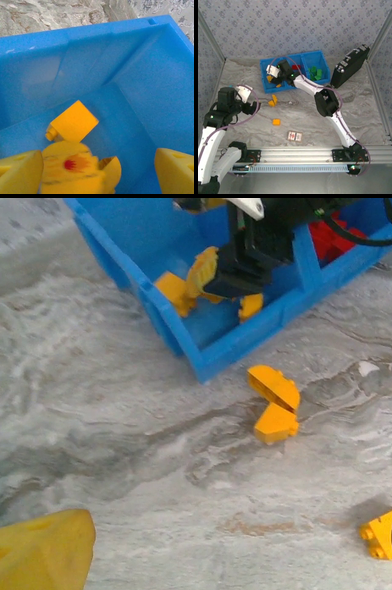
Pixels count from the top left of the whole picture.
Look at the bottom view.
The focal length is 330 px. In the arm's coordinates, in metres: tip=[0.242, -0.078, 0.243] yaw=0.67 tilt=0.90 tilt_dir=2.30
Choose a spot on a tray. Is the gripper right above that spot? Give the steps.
Tray: pixel (245, 340)
Going straight down, the gripper lands at: (261, 550)
Offset right in the image ~ -0.010 m
Offset up in the image ~ 0.194 m
Image right, in the arm's axes = (cos(yaw), sin(yaw)) = (cos(0.67), sin(0.67)) = (0.784, 0.621)
Image up, in the arm's axes = (-sin(yaw), cos(yaw)) = (-0.621, 0.784)
Move = offset right * image right + offset up * image up = -0.010 * (0.784, 0.621) + 0.194 * (-0.621, 0.784) = (-0.128, 0.146) m
Target = tip + move = (0.242, -0.078) + (-0.128, 0.146) = (0.114, 0.068) m
Length of the move = sqrt((-0.128)**2 + 0.146**2) = 0.194 m
Lined up (within 0.02 m)? 0.194 >= 0.02, so no
